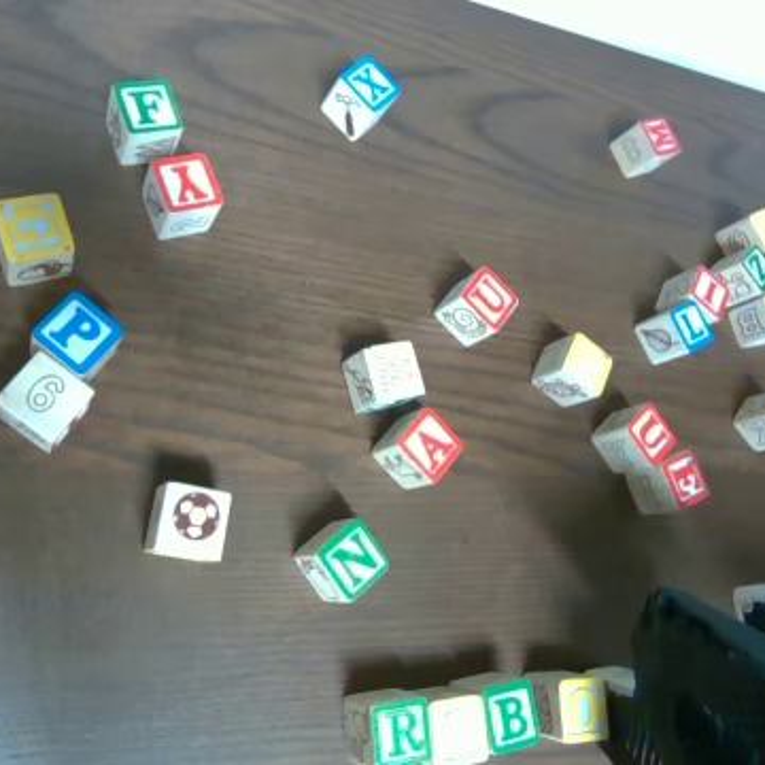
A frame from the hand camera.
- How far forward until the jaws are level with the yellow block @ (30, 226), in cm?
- 24.0 cm.
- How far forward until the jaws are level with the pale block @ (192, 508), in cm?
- 17.8 cm.
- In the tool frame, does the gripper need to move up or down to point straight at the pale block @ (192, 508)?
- Down.
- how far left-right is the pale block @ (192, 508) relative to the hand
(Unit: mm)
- Left by 45 mm.
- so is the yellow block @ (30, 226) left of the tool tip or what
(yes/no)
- Yes.
